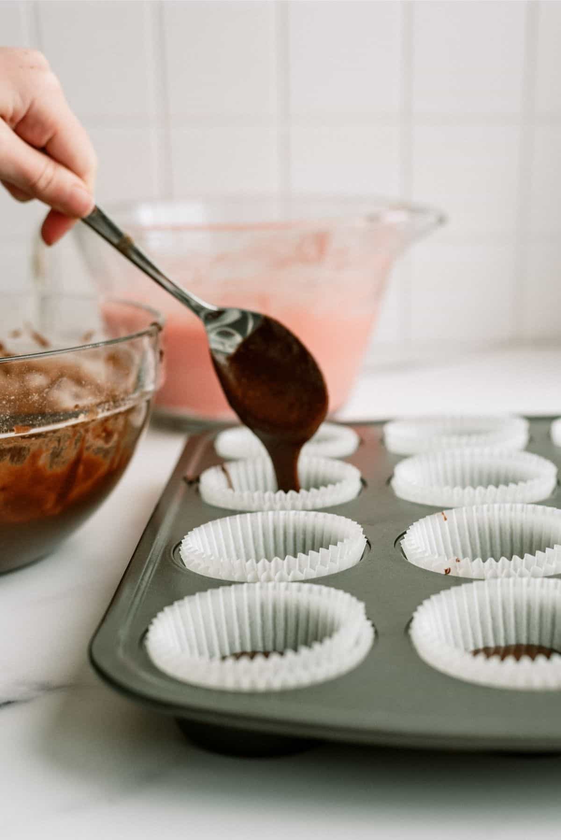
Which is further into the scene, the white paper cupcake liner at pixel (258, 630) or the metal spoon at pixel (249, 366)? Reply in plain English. The metal spoon sits farther back.
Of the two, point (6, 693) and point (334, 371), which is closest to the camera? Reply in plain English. Point (6, 693).
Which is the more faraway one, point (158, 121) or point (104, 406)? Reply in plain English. Point (158, 121).
